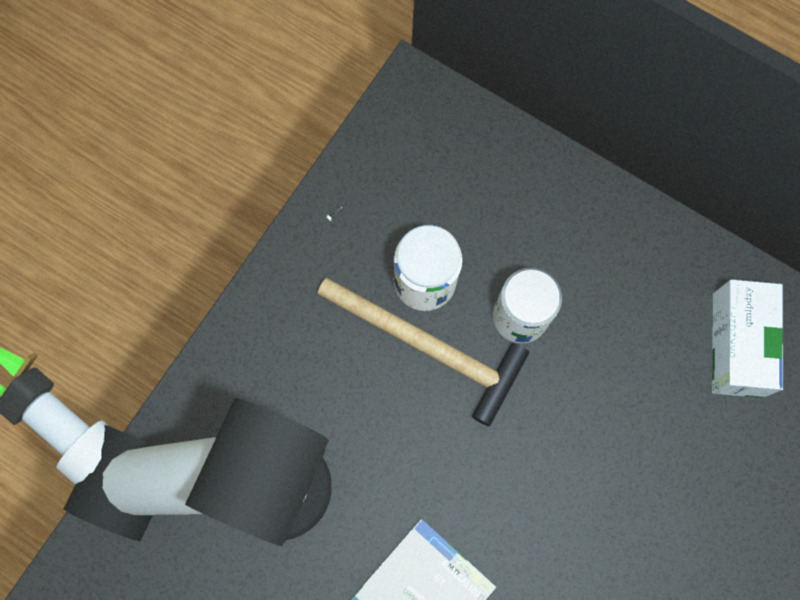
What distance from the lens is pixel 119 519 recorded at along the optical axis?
1153mm

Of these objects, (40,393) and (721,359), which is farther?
(721,359)

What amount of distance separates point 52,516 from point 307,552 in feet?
3.19

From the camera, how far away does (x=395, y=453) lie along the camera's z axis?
1270mm

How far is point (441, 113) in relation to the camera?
4.551 ft

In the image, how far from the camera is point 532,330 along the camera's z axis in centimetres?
122.8

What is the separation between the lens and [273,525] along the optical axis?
0.91m

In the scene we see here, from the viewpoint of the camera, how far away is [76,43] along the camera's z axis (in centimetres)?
226.4

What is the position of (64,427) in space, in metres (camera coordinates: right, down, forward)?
(-0.401, 0.152, 1.185)

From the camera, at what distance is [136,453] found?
112.3 centimetres

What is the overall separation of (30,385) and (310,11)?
1.37 metres

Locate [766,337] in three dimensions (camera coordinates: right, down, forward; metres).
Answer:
(0.459, 0.047, 1.242)

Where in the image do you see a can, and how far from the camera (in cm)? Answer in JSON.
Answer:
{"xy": [527, 305], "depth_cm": 120.7}

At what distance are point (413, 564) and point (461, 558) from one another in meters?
0.06

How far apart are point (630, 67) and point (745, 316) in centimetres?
34.4

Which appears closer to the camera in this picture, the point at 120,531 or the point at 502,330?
the point at 120,531

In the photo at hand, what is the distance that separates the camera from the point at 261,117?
222.6 cm

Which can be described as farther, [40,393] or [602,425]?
[602,425]

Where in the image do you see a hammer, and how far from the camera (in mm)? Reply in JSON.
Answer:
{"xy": [437, 349], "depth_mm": 1279}
